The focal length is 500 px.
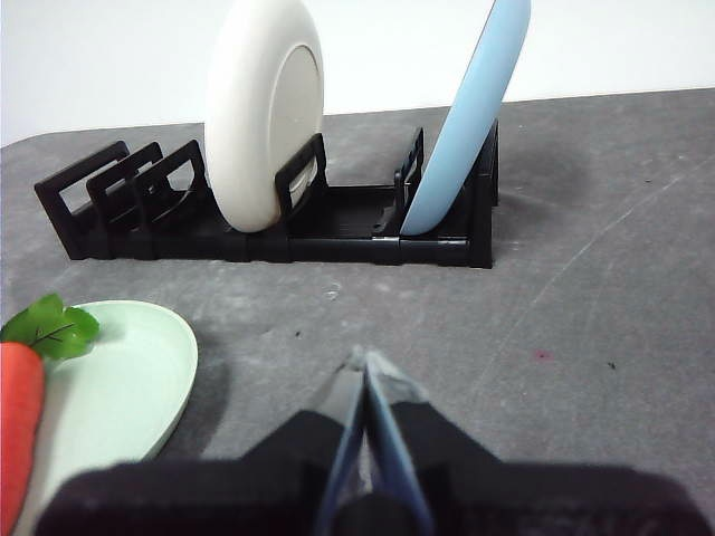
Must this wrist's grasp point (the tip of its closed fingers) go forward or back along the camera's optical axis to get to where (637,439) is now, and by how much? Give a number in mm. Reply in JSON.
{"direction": "forward", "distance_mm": 110}

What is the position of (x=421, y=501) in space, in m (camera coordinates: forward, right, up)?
(0.072, 0.008, -0.034)

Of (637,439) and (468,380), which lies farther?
(468,380)

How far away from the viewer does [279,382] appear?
311 millimetres

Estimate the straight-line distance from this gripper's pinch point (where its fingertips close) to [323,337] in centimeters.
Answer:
21.1

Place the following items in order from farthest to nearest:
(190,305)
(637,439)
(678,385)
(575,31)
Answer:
(575,31) > (190,305) > (678,385) > (637,439)

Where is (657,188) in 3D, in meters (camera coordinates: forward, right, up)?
(0.446, 0.256, 0.069)

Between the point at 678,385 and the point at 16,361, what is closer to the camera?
the point at 678,385

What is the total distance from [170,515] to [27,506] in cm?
27.2

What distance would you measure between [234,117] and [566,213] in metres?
0.282

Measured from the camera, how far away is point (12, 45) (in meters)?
0.847

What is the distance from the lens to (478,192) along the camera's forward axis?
14.22 inches

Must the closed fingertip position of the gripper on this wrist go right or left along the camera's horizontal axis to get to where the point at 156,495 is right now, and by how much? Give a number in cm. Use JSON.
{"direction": "left", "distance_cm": 2.2}

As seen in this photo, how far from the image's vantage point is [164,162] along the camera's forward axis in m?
0.465

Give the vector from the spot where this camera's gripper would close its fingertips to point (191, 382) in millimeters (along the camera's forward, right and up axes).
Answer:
(151, -98, -40)

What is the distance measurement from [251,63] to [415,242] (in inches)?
6.76

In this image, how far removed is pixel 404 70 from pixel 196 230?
41.5cm

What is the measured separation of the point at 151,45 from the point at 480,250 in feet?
2.251

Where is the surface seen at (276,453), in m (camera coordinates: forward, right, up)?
(0.080, -0.014, -0.030)

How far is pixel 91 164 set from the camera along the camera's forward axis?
49.8cm

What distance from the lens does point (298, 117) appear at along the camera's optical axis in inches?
16.56

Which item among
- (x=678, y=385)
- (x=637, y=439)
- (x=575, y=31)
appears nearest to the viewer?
(x=637, y=439)

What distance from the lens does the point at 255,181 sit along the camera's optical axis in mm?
377

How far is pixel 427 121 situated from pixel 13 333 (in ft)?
1.792

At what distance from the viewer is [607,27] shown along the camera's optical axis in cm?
63.9

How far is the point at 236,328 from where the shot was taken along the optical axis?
362 millimetres

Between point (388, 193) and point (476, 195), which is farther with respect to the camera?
point (388, 193)
